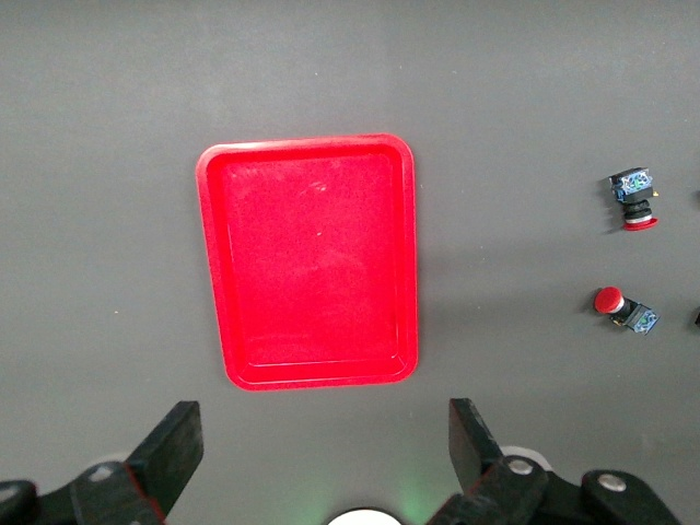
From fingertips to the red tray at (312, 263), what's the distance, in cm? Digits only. 41.6
